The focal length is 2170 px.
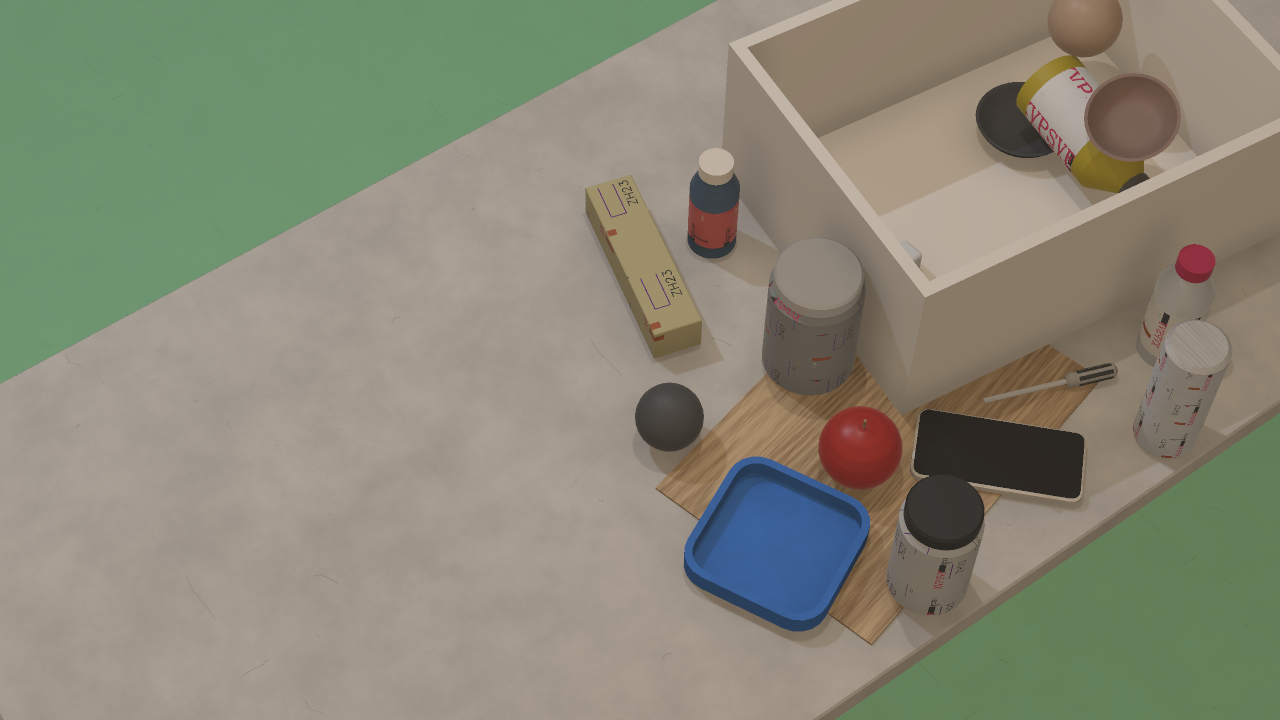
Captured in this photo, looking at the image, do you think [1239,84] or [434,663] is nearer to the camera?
[434,663]

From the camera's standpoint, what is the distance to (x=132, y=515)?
1.760 meters

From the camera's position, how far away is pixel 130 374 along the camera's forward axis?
1.837 metres

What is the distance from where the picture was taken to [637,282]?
1850mm

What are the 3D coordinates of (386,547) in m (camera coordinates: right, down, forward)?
(-0.204, 0.151, 1.746)

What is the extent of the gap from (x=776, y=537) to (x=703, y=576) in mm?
77

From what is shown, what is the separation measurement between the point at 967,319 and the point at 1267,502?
0.969 metres

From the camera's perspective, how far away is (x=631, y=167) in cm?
196.8

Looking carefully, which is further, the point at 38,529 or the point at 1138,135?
the point at 1138,135

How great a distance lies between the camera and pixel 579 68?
2933 mm

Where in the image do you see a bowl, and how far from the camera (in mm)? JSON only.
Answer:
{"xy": [1132, 117], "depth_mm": 1870}

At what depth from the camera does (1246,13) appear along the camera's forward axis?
2.080m

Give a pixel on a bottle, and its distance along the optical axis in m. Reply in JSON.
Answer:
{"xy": [1065, 125], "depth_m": 1.894}

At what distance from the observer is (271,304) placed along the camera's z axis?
1.879 meters

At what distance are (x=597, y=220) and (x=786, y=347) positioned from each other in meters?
0.229

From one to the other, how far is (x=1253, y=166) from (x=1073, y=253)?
18.2 cm

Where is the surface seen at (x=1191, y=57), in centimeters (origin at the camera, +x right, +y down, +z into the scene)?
(48.8, -26.8, 191.8)

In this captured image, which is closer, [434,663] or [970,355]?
[434,663]

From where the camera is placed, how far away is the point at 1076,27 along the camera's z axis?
1899 millimetres
